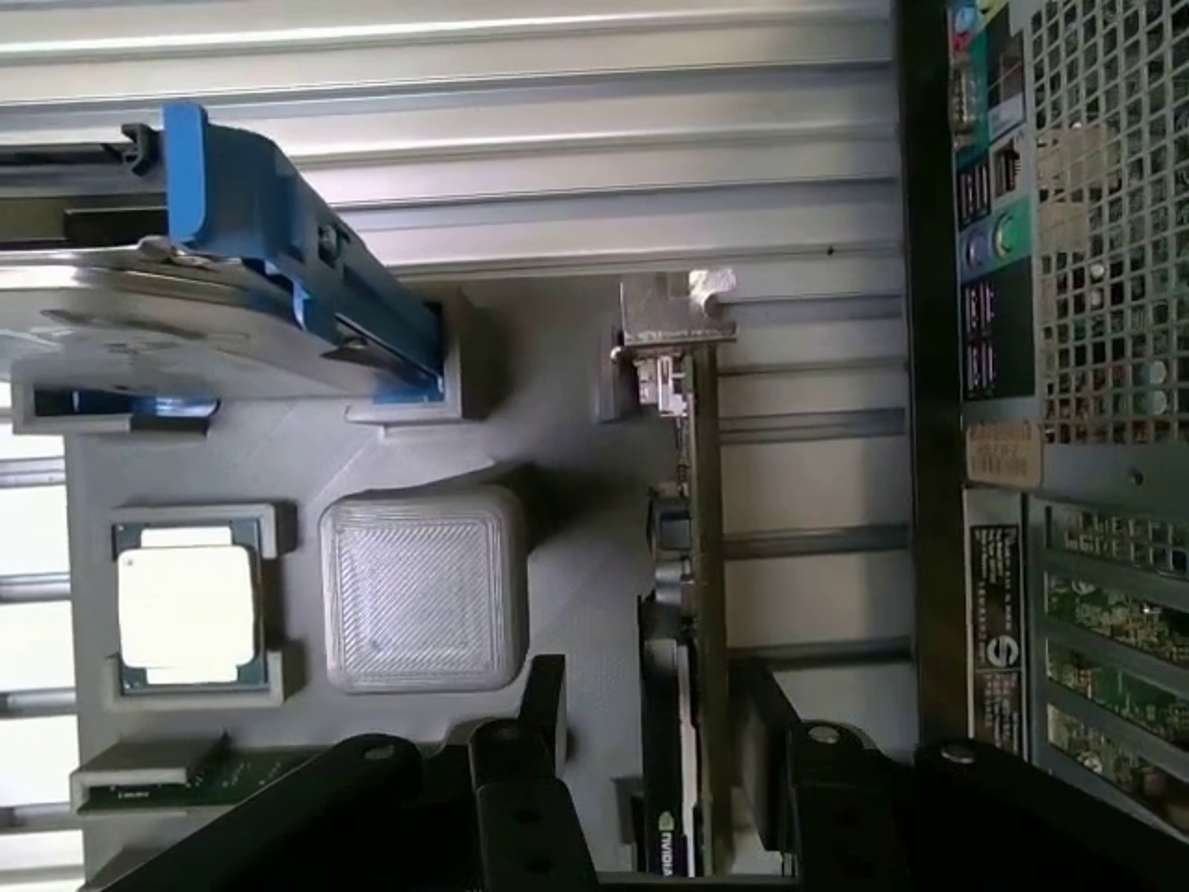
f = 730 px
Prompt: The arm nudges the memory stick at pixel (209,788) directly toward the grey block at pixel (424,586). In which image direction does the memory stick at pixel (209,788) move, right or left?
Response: right

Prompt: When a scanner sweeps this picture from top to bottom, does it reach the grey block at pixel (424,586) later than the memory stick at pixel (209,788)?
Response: no

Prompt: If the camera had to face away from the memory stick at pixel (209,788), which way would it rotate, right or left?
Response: right

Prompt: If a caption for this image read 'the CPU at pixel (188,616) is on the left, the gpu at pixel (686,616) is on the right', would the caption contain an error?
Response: no

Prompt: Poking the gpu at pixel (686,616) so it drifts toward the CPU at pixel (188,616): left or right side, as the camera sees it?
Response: right

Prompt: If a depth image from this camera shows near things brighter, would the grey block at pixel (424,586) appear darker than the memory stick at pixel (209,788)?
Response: no

